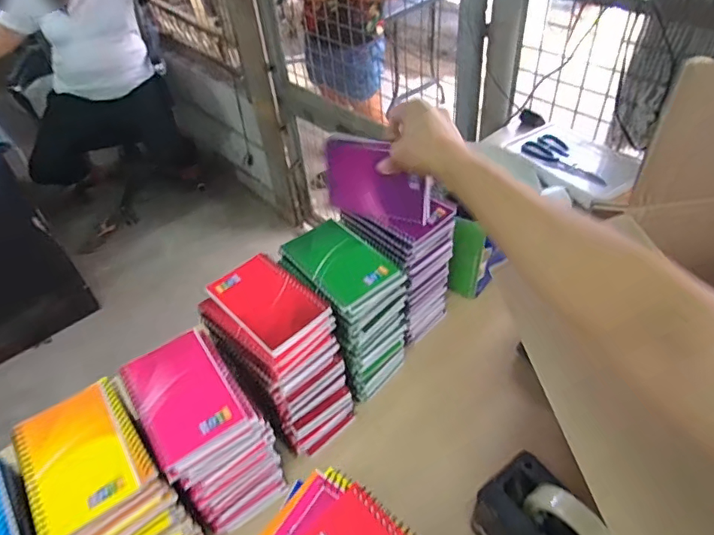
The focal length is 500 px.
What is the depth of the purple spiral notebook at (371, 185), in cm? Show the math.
Endpoints: (326, 179), (432, 179)
Actual size ≈ 12.3 cm
Size in the image = 432 - 326 = 106 px
Depth = focal length · actual size / size in the image = 500 · 12.3 / 106 = 58.0 cm
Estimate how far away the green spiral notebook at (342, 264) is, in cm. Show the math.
Endpoints: (321, 223), (403, 292)
Actual size ≈ 12.9 cm
Size in the image = √((403 - 321)² + (292 - 223)²) = 107 px
Depth = focal length · actual size / size in the image = 500 · 12.9 / 107 = 60.3 cm
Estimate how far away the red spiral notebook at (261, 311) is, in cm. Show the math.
Endpoints: (234, 269), (305, 334)
Actual size ≈ 11.1 cm
Size in the image = √((305 - 234)² + (334 - 269)²) = 96 px
Depth = focal length · actual size / size in the image = 500 · 11.1 / 96 = 57.8 cm
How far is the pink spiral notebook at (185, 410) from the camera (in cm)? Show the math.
Endpoints: (150, 351), (206, 446)
Actual size ≈ 11.0 cm
Size in the image = √((206 - 150)² + (446 - 351)²) = 110 px
Depth = focal length · actual size / size in the image = 500 · 11.0 / 110 = 50.0 cm
